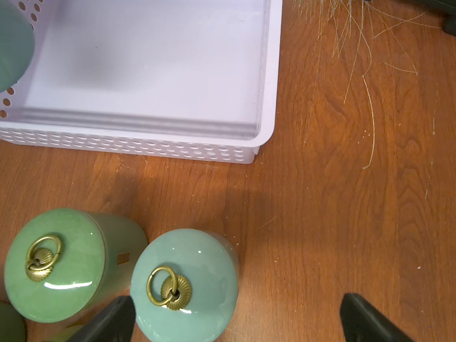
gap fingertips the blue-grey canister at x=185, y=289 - 6.6 centimeters
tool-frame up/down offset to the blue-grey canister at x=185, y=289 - down: 3.7 centimeters
